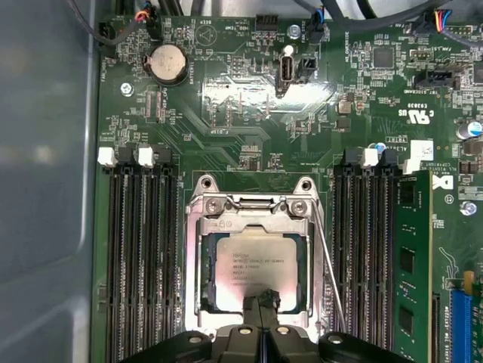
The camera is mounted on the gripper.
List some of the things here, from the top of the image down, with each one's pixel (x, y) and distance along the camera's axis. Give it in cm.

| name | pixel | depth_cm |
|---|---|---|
| silver screw | [294, 31] | 17.1 |
| silver screw | [127, 89] | 16.9 |
| green motherboard | [373, 119] | 17.1 |
| silver cylindrical capacitor | [472, 129] | 16.3 |
| black RAM slot | [151, 181] | 16.4 |
| black RAM slot | [115, 184] | 16.5 |
| black RAM slot | [338, 201] | 16.8 |
| silver screw | [213, 206] | 16.4 |
| silver screw | [299, 207] | 16.4 |
| silver screw | [467, 208] | 17.0 |
| black RAM slot | [373, 232] | 16.5 |
| black RAM slot | [168, 235] | 16.6 |
| silver CPU processor | [239, 246] | 16.0 |
| black RAM slot | [391, 256] | 16.4 |
| blue connector slot | [461, 303] | 16.1 |
| silver screw | [334, 339] | 10.2 |

